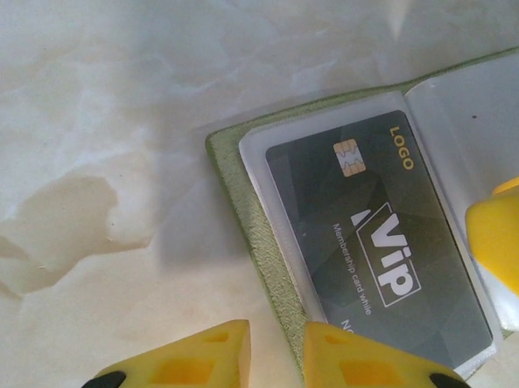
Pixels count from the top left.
The Euclidean distance from the gripper fingertips to the dark grey VIP card at [385, 252] is 44 millimeters.
Measured sideways from the fingers, the position of the pale stain at [69, 218] is 59 millimeters left.
The pale stain at [69, 218] lies ahead of the gripper tips, along the gripper axis, by 17 millimeters.
As shown by the wrist cam, the gripper reaches the pale stain at [69, 218] in aim by moving up.
